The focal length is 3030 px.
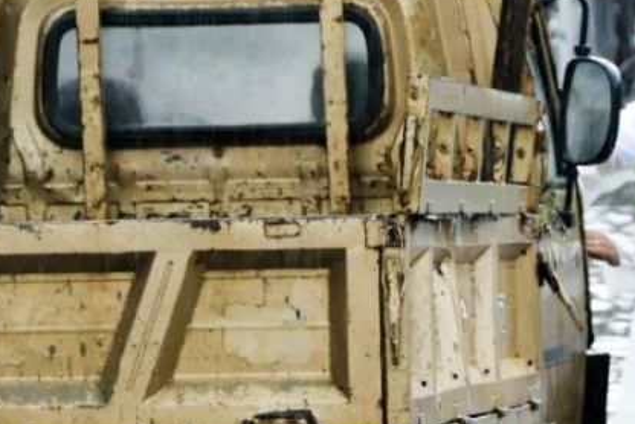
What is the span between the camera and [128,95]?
8.36 m

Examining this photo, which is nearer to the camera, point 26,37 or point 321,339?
point 321,339

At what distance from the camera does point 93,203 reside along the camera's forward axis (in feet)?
26.9

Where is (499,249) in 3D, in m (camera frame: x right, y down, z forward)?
(0.45, 0.09, 7.54)

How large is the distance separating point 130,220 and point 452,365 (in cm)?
89

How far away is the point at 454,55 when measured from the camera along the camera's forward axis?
8323 millimetres

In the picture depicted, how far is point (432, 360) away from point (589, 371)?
258cm

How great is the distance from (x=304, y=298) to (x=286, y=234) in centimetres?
15

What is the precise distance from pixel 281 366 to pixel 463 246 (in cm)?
75

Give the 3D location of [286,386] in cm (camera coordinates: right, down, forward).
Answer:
(-7, 37, 650)

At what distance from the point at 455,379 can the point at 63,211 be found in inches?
71.5

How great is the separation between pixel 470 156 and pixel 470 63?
100cm

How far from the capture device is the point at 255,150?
8.28 m

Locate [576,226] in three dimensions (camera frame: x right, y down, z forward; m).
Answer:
(0.77, 0.04, 9.03)

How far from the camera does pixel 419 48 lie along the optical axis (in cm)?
832

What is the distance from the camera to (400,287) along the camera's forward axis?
20.9 feet

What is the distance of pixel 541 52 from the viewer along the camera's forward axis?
28.7ft

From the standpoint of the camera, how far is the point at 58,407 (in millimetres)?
6517

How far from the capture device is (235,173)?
8.29 meters
